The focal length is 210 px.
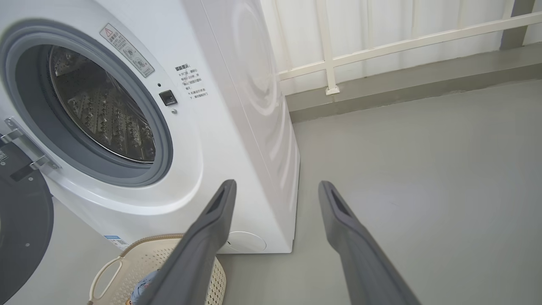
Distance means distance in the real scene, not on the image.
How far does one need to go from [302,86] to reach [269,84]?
0.699 metres

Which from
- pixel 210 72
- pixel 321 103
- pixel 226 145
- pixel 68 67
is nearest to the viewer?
pixel 210 72

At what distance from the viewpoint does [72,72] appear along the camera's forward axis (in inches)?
17.66

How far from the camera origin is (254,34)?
454 millimetres

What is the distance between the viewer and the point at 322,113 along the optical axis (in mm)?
1057

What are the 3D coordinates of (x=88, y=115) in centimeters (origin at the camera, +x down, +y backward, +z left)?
(-9.3, -49.9, 44.5)

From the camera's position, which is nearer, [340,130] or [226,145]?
[226,145]

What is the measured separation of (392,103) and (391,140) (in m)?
0.299

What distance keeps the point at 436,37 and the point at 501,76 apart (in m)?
0.309

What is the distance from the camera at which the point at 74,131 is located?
1.523 feet

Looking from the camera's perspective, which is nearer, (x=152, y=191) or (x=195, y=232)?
(x=195, y=232)

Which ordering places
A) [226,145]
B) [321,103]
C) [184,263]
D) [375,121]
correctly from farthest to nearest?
[321,103], [375,121], [226,145], [184,263]

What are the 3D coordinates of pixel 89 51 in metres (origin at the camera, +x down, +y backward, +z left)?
(-0.146, -0.291, 0.262)

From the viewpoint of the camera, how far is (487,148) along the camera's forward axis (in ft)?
1.997

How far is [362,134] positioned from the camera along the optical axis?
0.860m

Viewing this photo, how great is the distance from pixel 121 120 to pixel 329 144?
71.5 cm

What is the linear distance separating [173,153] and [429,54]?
4.199 feet

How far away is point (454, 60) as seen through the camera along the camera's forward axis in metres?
1.007

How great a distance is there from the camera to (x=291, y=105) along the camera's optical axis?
1108mm

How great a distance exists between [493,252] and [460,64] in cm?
95.2

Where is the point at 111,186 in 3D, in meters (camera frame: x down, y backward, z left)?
(0.079, -0.485, 0.374)

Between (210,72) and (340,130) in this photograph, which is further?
(340,130)

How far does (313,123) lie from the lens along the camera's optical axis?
106.5cm
